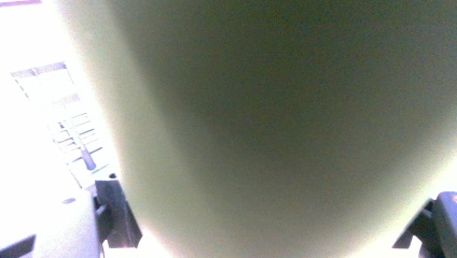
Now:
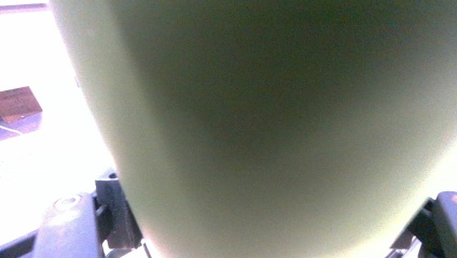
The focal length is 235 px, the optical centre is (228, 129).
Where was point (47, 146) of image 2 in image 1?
out of view
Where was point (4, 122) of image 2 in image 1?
out of view
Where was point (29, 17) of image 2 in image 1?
out of view
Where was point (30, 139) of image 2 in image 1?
out of view
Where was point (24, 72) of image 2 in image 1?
out of view
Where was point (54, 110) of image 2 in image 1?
out of view
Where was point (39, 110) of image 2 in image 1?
out of view
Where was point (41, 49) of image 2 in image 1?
out of view
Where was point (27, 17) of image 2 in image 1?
out of view
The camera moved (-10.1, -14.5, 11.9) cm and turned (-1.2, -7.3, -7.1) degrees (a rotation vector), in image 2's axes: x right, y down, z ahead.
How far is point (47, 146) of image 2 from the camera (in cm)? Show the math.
Same point in image 1: out of view, so can't triangulate
Estimated depth ≈ 126.2 cm
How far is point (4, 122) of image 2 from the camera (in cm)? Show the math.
Same point in image 1: out of view, so can't triangulate
Estimated depth ≈ 144.3 cm
